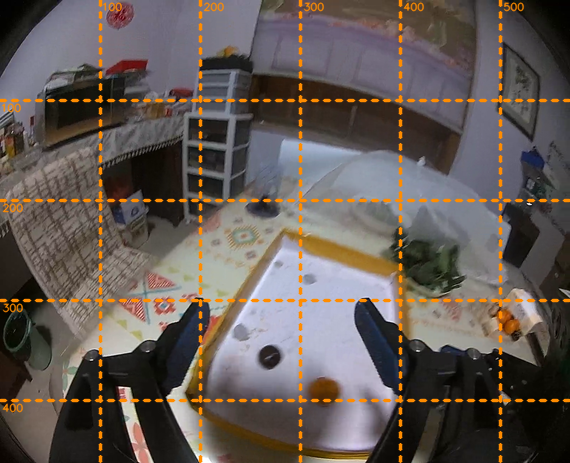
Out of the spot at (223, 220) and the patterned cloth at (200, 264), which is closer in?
The patterned cloth at (200, 264)
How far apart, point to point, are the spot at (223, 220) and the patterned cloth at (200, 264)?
0.143 meters
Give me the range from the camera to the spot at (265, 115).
1.477 meters
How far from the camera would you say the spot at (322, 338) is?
0.264 meters
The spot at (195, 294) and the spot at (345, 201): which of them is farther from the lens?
The spot at (345, 201)
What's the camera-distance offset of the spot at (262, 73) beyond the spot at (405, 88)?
0.204 meters
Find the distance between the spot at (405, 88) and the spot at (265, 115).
1.040 meters
